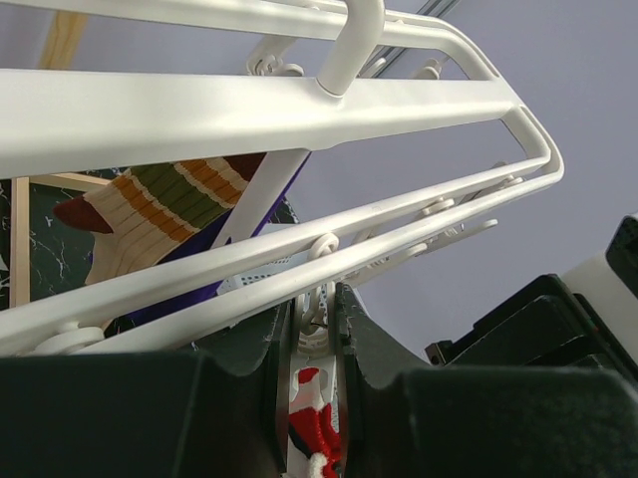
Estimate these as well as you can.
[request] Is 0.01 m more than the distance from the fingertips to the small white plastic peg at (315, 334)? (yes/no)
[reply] no
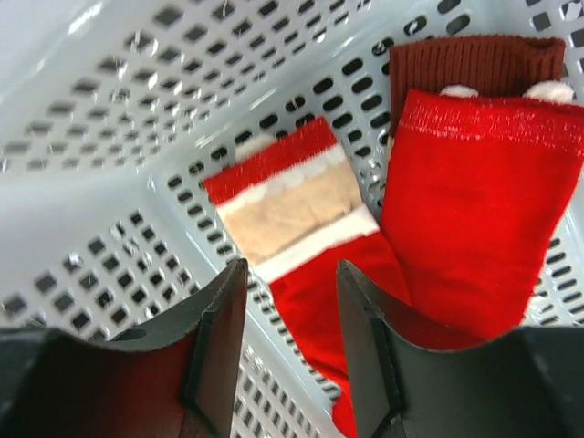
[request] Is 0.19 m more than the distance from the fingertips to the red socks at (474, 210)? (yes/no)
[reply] yes
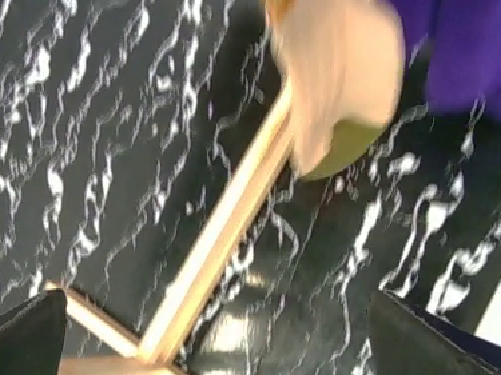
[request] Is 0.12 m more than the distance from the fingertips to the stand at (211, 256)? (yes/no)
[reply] no
